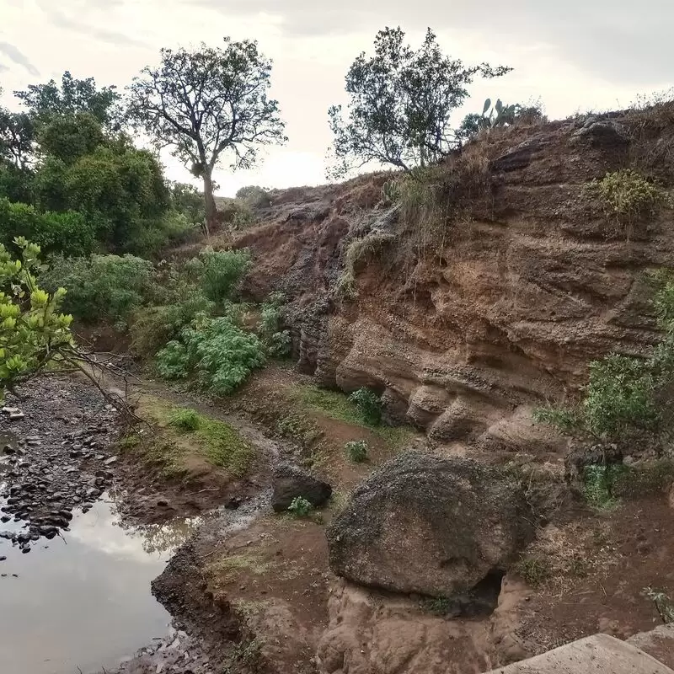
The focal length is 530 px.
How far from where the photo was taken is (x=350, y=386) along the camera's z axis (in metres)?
11.8

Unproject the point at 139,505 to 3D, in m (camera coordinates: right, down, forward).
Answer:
(-3.22, 2.74, 8.68)

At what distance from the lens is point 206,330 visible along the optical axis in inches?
589

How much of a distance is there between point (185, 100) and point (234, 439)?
17.0m

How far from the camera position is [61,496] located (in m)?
8.88

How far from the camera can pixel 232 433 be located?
10.9 metres

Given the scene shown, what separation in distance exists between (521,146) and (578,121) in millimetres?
893

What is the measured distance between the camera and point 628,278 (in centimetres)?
719

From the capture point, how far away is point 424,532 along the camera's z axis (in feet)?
18.5

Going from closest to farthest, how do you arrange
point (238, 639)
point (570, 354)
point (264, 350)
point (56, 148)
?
point (238, 639) → point (570, 354) → point (264, 350) → point (56, 148)

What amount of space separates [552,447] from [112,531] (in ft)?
21.7

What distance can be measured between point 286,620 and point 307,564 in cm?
95

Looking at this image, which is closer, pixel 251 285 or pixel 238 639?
pixel 238 639

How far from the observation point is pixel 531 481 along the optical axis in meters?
6.71

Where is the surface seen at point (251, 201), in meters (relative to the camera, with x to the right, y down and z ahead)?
(-4.02, -6.35, 25.00)

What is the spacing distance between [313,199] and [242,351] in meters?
10.5

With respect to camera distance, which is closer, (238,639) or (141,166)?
(238,639)

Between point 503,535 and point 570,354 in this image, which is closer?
point 503,535

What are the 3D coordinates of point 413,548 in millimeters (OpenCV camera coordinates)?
(803, 2232, 5605)

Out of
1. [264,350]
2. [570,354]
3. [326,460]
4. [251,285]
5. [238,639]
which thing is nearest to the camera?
[238,639]

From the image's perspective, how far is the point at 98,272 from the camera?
1775cm

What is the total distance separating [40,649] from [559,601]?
18.0 ft

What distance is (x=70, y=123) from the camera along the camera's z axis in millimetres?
21953
